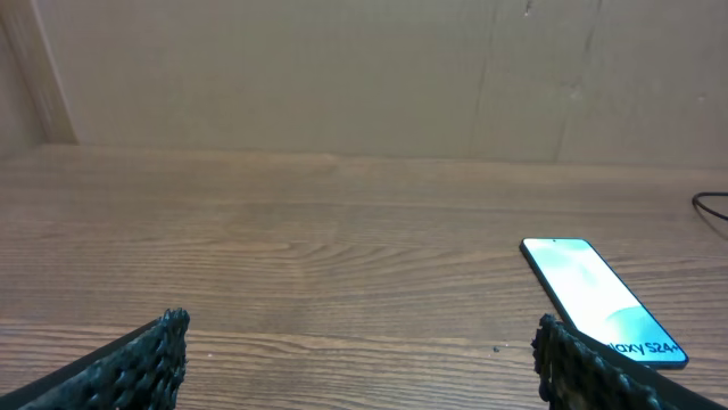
- Project the fingertip-to-phone at <595, 301> vector onto the approach axis: how long is it?
- ~189 millimeters
- By how much, and which way, is the phone at <595, 301> off to the side of the gripper?
- Right: 208 millimeters
